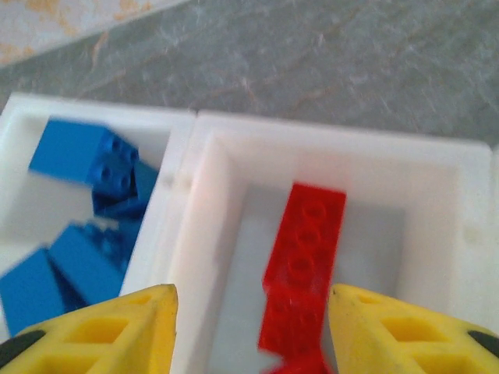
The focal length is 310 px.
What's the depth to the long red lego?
15 centimetres.
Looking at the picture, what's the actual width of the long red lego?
3 centimetres
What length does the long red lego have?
Estimated 5 centimetres.
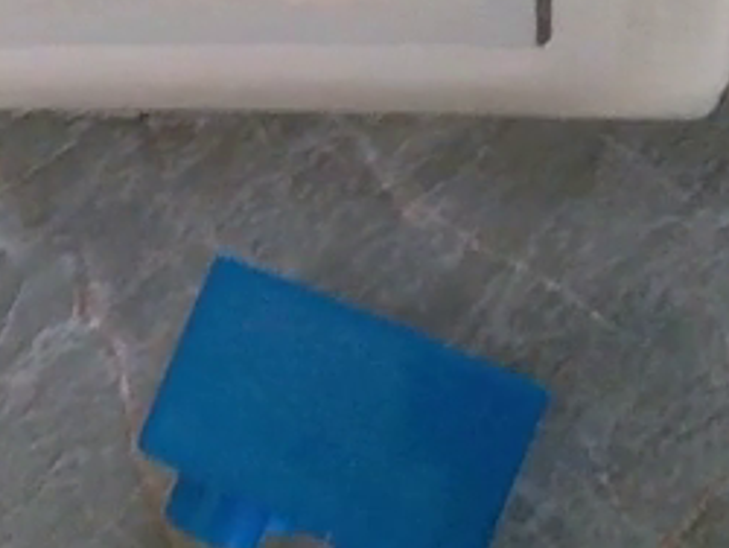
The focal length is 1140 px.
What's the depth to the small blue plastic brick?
10 centimetres.
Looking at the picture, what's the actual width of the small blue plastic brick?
2 centimetres
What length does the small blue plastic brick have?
Estimated 3 centimetres.
